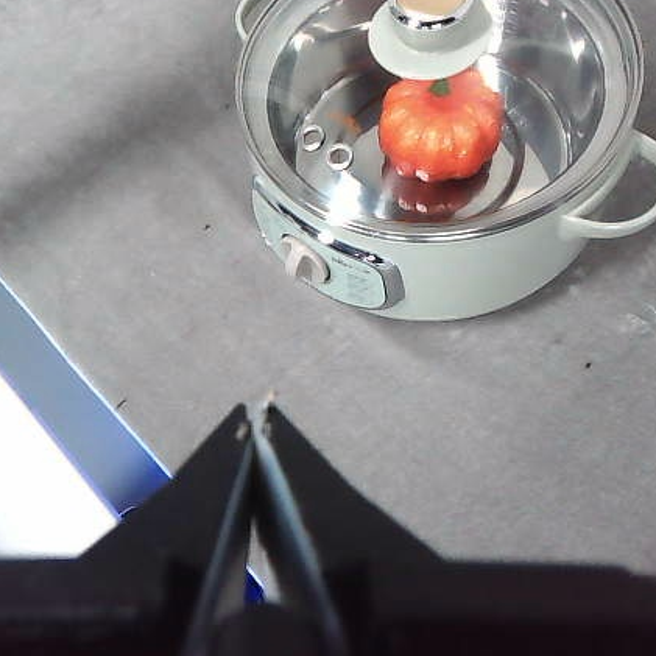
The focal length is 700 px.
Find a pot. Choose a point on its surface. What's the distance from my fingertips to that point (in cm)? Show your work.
Where the fingertips would meet: at (254, 421), depth ≈ 13.4 cm
Pot: at (454, 265), depth ≈ 40.7 cm
Forward = object depth − fingertip depth = 40.7 − 13.4 = 27.3 cm
Right of the fingertips ≈ 11.5 cm
Down from the fingertips ≈ -3.8 cm
Total distance = √(forward² + right² + down²) = √(27.3² + 11.5² + (-3.8)²) = 29.9 cm
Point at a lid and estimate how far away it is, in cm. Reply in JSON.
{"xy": [438, 63], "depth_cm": 39.5}
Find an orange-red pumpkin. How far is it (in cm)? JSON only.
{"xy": [441, 126], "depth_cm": 45.5}
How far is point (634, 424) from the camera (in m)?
0.452
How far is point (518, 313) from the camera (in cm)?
49.7
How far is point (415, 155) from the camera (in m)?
0.470
